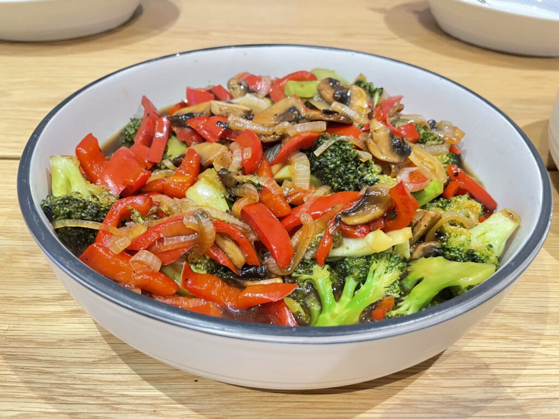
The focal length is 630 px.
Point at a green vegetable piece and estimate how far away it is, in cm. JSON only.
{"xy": [438, 281], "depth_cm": 28.8}
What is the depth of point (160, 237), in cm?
28.9
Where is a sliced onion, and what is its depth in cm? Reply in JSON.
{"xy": [87, 226], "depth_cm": 29.3}
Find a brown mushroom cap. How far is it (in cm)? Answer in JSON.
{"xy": [368, 207], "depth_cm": 30.2}
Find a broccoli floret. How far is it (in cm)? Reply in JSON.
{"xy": [353, 280], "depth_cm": 29.8}
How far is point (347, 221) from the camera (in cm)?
29.9
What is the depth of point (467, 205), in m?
0.339
